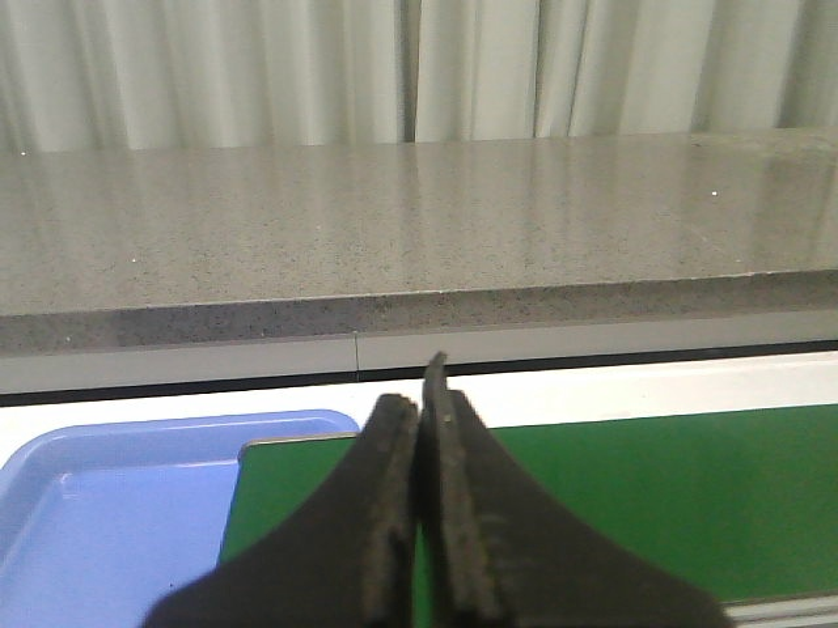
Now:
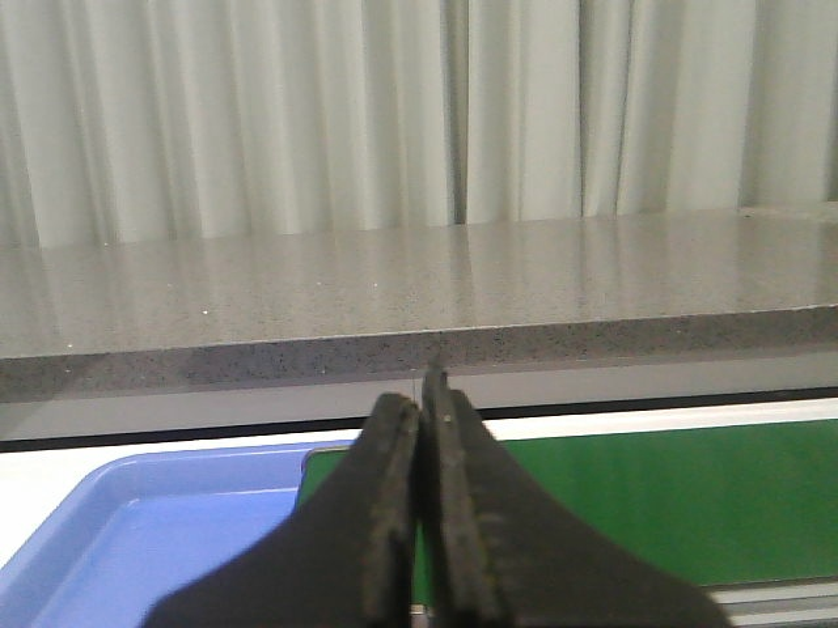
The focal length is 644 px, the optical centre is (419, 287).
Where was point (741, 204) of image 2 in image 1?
[693, 129]
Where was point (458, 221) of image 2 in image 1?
[407, 139]
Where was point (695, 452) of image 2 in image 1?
[626, 447]
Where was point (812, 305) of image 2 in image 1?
[751, 272]
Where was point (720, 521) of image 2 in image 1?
[643, 534]
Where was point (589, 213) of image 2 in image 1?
[542, 134]
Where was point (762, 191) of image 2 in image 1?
[715, 113]
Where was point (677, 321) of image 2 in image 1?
[620, 286]
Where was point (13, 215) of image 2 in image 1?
out of view
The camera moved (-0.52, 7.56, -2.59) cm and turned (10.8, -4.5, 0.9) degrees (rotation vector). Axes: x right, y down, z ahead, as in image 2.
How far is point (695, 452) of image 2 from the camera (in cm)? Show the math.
Match in image 1: (626, 447)
Lens distortion: small
Corrected for the turn = (626, 447) rotated by (-10.8, 4.5, -0.9) degrees = (704, 587)
Parallax in y = 587 - 452 = 135 px
Pixels from centre = 587 - 287 = 300 px
Depth = (focal length * move down - pixels from centre * move ahead) / parallax = (644 * 7.56 - 300 * (-2.59)) / 135 = (4868.64 - (-777)) / 135 = 5645.64 / 135 = 41.8 cm
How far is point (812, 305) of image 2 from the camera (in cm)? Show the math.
Match in image 1: (751, 272)
Lens distortion: small
Corrected for the turn = (751, 272) rotated by (-10.8, 4.5, -0.9) degrees = (824, 391)
Parallax in y = 391 - 305 = 86 px
Pixels from centre = 391 - 287 = 104 px
Depth = (focal length * move down - pixels from centre * move ahead) / parallax = (644 * 7.56 - 104 * (-2.59)) / 86 = (4868.64 - (-269.36)) / 86 = 5138 / 86 = 59.7 cm
